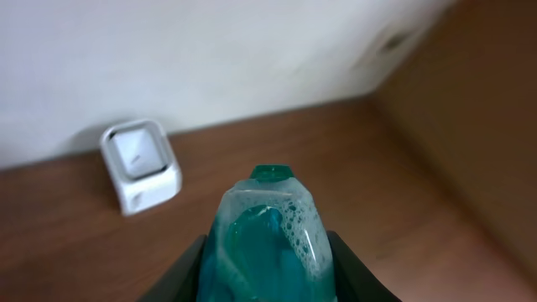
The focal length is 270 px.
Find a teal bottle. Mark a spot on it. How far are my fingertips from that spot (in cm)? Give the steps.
Where the fingertips would meet: at (266, 247), depth: about 9.5 cm
Teal bottle: at (267, 264), depth: about 6.4 cm
Ahead = object depth - fingertip depth = 6.4 - 9.5 = -3.1 cm
Right of the fingertips: about 0.1 cm
Down from the fingertips: about -0.7 cm
Total distance = sqrt(ahead^2 + right^2 + down^2) = sqrt((-3.1)^2 + 0.1^2 + (-0.7)^2) = 3.2 cm
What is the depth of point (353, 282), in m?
0.061
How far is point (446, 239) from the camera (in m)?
0.669
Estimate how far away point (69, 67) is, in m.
0.341
